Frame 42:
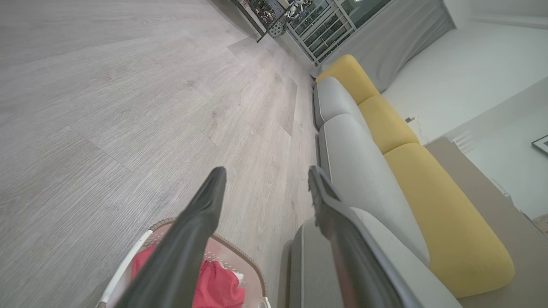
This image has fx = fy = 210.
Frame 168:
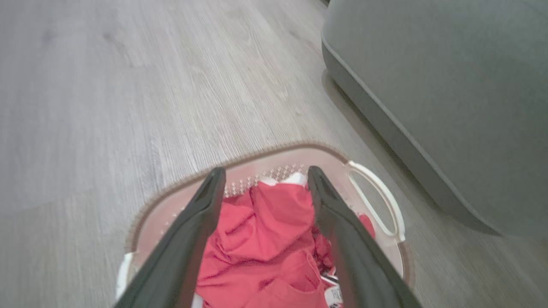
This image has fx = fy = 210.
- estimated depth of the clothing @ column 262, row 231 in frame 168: 28.8 centimeters.
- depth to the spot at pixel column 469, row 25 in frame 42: 291.7 centimeters.
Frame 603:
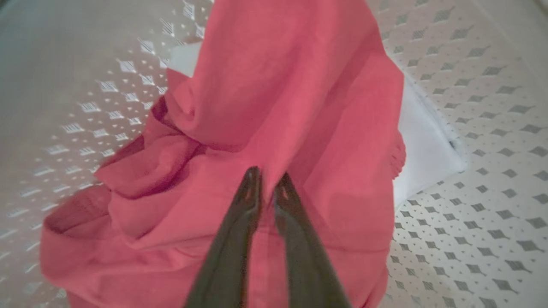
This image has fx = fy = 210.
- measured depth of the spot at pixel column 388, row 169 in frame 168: 48.9 centimeters.
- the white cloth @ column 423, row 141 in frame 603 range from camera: 16.4 centimeters.
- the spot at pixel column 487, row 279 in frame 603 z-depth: 10.8 centimeters.
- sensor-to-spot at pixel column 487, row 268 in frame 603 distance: 11.1 centimeters.
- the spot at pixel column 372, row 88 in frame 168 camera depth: 41.9 centimeters.
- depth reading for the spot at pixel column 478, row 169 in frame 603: 13.9 centimeters.
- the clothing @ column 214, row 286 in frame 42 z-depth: 41.5 centimeters.
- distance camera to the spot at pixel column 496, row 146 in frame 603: 12.3 centimeters.
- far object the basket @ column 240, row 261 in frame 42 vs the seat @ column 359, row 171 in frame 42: The seat.
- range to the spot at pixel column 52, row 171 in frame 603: 9.4 centimeters.
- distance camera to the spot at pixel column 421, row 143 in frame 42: 218.3 centimeters.
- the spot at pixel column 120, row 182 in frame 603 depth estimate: 11.7 centimeters.
